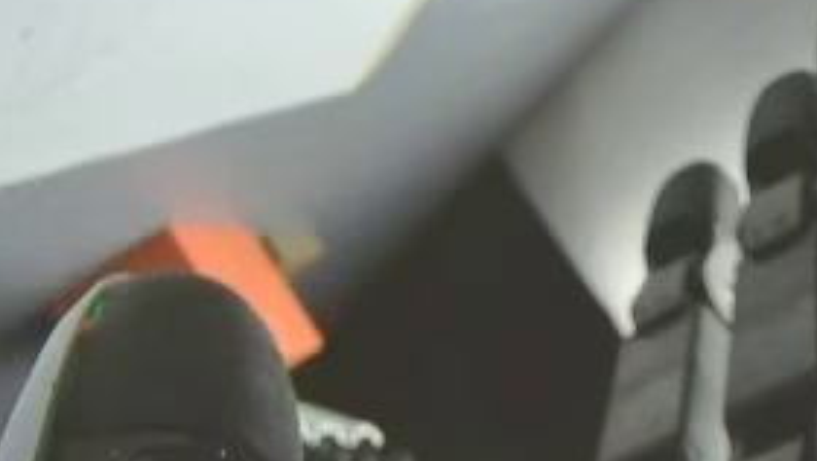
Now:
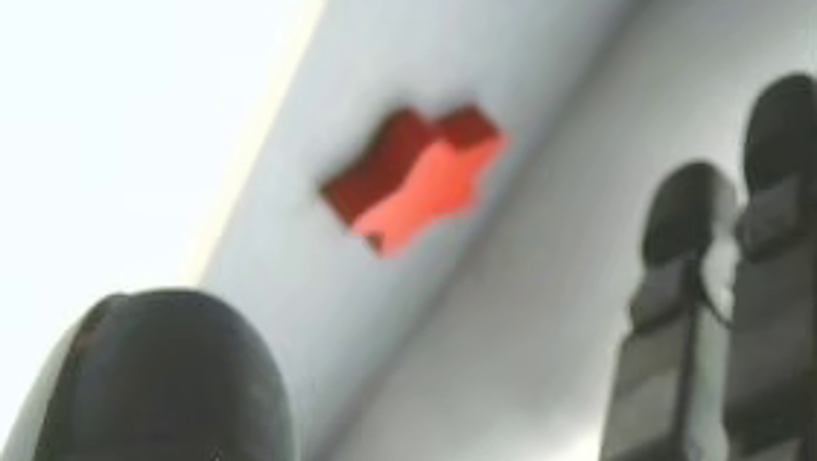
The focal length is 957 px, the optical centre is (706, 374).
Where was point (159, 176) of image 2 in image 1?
out of view
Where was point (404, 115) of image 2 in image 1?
out of view
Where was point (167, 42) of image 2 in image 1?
out of view
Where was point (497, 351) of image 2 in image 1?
out of view
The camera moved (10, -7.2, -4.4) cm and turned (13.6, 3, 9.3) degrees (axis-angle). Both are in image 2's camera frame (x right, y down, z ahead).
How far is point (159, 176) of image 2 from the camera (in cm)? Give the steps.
Same point in image 1: out of view, so can't triangulate
Depth by eye ≈ 23.6 cm
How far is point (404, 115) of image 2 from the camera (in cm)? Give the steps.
Same point in image 1: out of view, so can't triangulate
Depth by eye ≈ 29.9 cm
